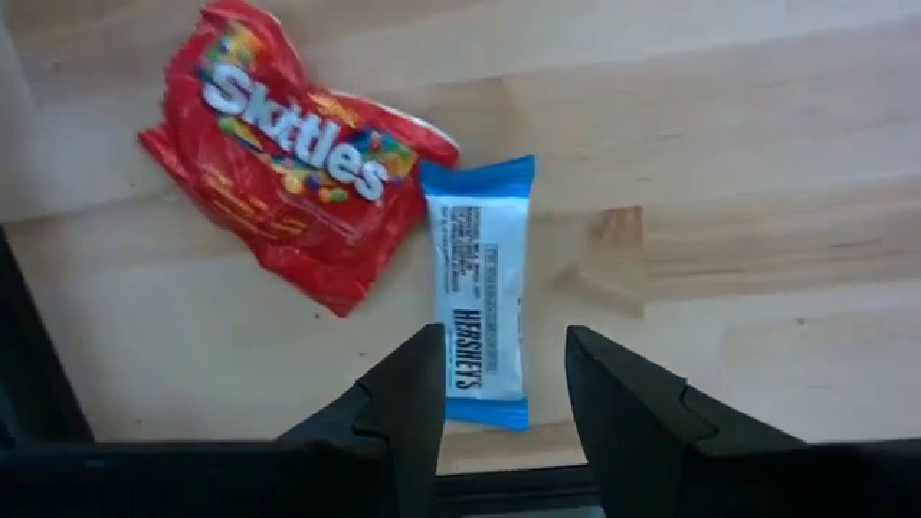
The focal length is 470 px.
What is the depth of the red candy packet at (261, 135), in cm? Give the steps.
Physical size: about 8.0 cm
Opposite edges: (166, 71), (406, 235)
Apparent size = sqrt((406 - 166)^2 + (235 - 71)^2) = 291 px
Depth = focal length * physical size / apparent size = 470 * 8.0 / 291 = 12.9 cm
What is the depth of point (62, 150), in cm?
14.9
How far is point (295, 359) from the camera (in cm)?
16.9
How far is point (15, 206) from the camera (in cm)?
15.6
